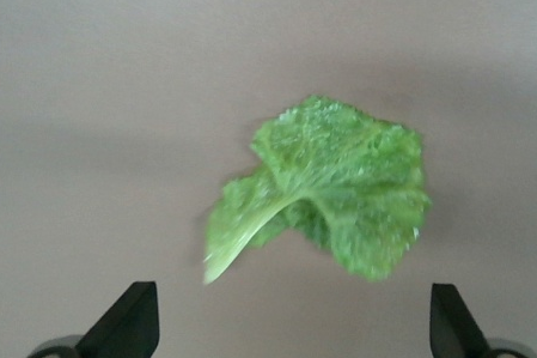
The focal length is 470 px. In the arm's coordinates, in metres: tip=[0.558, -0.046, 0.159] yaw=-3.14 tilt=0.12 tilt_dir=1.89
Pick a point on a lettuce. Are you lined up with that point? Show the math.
Lettuce: at (333, 195)
Going straight down, the gripper lands at: (299, 181)
Error right in the picture ≈ 0.023 m
Error up in the picture ≈ -0.010 m
Picture right, in the arm's axes = (cos(yaw), sin(yaw)) = (cos(-3.14), sin(-3.14)) = (-1.000, -0.002)
Picture up, in the arm's axes = (-sin(yaw), cos(yaw)) = (0.002, -1.000)
Move = error right * picture right + error up * picture up = 0.023 * (-1.000, -0.002) + (-0.010) * (0.002, -1.000) = (-0.023, 0.010) m
New position = tip + move = (0.558, -0.046) + (-0.023, 0.010) = (0.535, -0.036) m
Distance to move = sqrt((-0.023)^2 + 0.010^2) = 0.025 m
Lined up (within 0.02 m)? 0.025 >= 0.02, so no
